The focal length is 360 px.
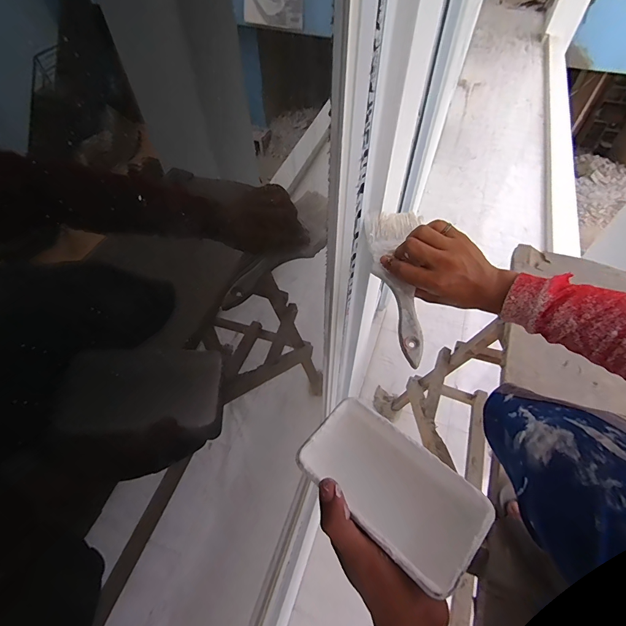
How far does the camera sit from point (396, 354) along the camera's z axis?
7.082 ft

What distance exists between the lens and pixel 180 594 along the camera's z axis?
159.9cm

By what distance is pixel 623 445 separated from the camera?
1.068 ft

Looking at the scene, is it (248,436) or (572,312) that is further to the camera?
(248,436)

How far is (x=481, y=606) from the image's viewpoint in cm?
57.2

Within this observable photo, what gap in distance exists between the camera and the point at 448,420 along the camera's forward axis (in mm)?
1928

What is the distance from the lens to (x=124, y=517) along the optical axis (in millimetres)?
1201

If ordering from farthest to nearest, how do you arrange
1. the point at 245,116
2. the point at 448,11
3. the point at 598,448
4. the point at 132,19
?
the point at 245,116, the point at 132,19, the point at 448,11, the point at 598,448

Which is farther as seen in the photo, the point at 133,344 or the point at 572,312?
the point at 133,344

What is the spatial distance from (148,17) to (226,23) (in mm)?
340

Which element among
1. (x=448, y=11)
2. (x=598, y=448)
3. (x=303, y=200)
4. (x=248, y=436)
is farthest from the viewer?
(x=248, y=436)

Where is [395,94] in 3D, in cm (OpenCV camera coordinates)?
(8.2, -21.7, 35.9)

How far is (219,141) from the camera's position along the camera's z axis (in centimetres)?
200.3

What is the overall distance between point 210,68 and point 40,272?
1685 millimetres

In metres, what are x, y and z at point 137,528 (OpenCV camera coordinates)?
(-0.603, 0.743, 1.244)

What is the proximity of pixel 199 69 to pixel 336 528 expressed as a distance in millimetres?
2087

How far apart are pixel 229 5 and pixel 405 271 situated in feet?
6.22

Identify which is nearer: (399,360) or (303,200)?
(303,200)

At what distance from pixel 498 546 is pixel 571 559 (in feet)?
1.06

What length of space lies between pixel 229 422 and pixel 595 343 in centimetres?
217.2

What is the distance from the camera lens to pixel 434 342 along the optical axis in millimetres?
2292

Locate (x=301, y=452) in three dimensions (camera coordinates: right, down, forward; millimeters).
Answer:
(-10, 117, 305)

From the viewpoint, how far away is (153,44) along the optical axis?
1.65 metres
